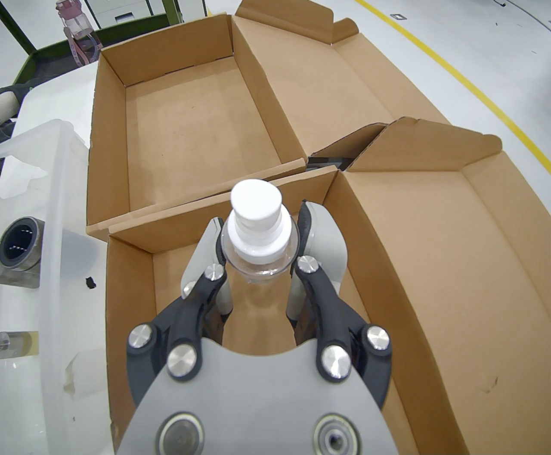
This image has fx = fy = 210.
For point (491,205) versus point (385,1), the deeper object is point (385,1).
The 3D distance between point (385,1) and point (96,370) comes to 297.1 centimetres.
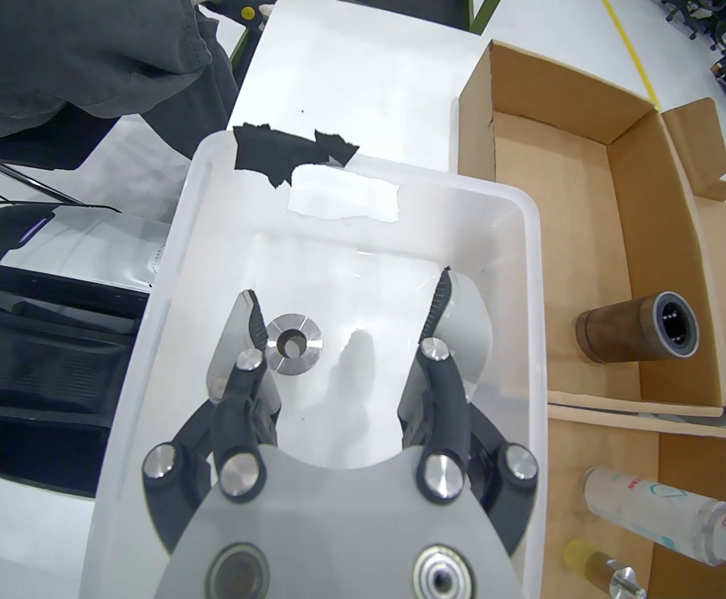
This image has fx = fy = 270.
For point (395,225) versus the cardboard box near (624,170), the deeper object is the cardboard box near (624,170).
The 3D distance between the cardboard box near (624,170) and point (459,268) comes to 26.9 centimetres.
